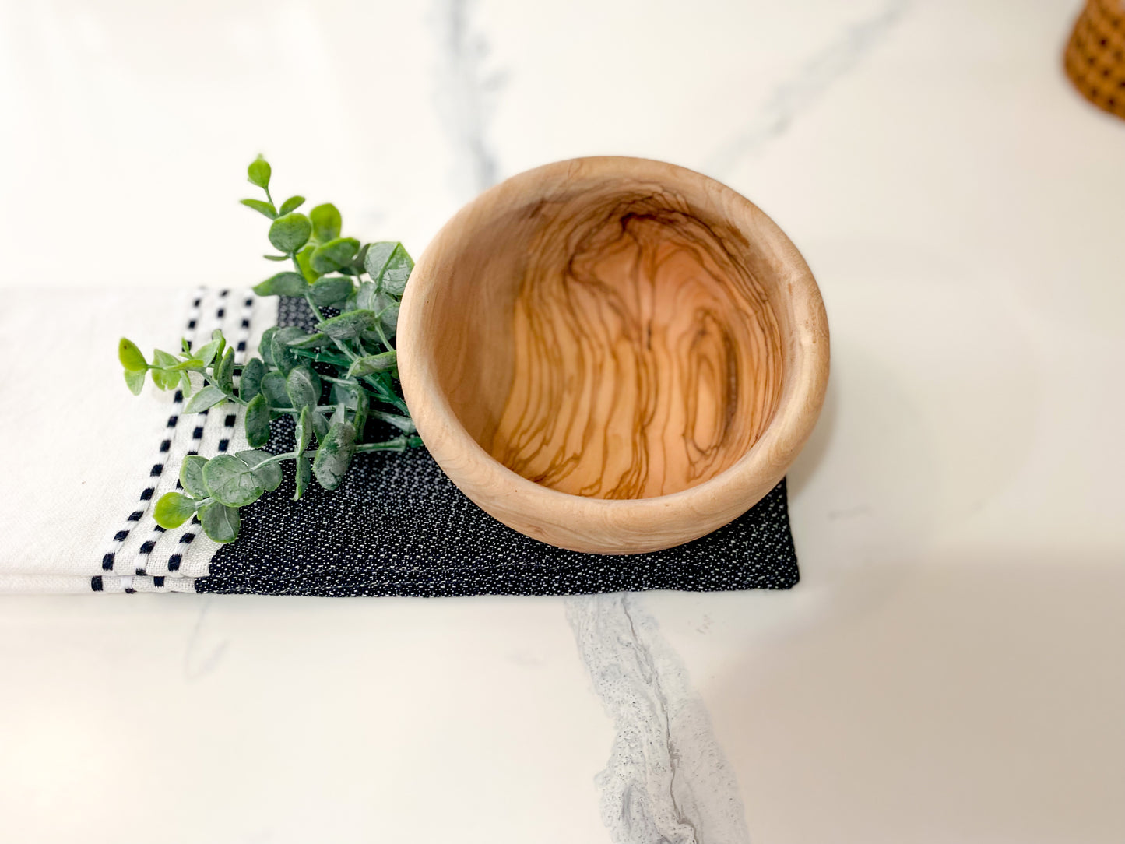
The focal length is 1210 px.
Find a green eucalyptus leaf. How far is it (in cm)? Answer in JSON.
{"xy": [334, 455], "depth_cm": 43.1}
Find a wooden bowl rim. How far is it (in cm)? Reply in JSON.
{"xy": [630, 510], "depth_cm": 36.4}
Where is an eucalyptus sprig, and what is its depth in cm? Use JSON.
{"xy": [290, 368], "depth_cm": 44.3}
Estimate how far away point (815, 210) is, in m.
0.57
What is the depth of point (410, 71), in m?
0.62
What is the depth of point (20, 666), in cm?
45.5
